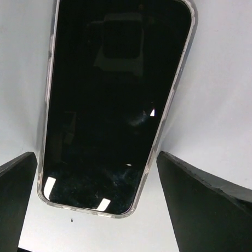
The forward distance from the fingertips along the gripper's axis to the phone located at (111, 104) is 1.7 centimetres.
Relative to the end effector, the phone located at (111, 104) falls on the right.
